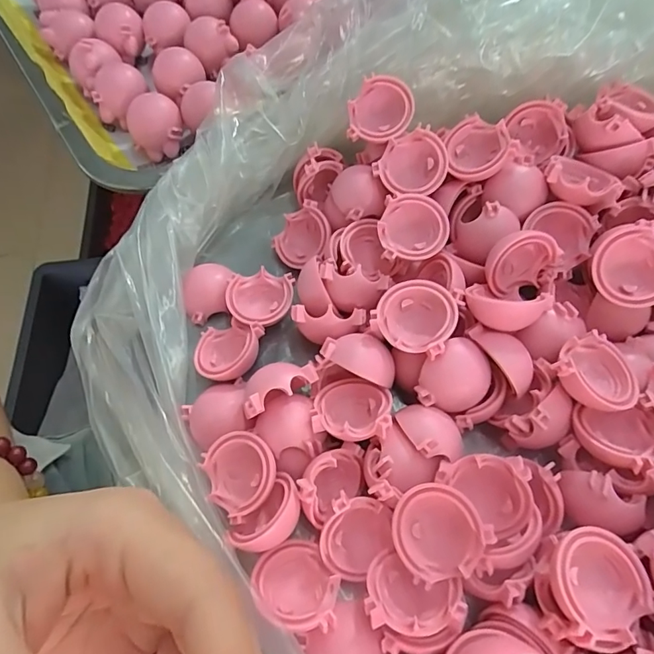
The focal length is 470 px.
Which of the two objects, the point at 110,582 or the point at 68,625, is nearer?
the point at 110,582

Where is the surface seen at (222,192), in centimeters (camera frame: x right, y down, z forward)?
(-5.0, -6.4, 22.2)

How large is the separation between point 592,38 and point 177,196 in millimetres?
192

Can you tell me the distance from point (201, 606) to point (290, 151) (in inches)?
7.51

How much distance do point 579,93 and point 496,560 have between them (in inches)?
8.19

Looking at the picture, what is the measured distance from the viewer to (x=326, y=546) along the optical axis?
0.540 feet

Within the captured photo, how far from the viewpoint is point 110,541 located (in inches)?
4.77

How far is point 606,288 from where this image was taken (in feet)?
0.58

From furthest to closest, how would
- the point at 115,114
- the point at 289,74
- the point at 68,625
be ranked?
the point at 115,114
the point at 289,74
the point at 68,625

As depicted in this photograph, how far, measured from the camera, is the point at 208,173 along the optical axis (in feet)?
0.71

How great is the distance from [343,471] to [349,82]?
17.4cm

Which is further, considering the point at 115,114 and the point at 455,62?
the point at 115,114

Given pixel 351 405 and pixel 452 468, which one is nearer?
pixel 452 468

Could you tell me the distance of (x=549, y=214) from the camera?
20.1 centimetres

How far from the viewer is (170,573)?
113mm

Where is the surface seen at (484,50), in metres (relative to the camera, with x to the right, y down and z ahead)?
(0.069, -0.120, 0.202)

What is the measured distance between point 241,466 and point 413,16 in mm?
209

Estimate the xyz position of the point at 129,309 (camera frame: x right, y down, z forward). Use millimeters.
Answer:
(-89, -8, 209)

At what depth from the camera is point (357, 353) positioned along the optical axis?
0.18 meters

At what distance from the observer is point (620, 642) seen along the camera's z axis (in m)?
0.13

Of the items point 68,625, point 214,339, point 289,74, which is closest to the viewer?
point 68,625

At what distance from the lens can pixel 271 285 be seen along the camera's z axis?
0.22 metres
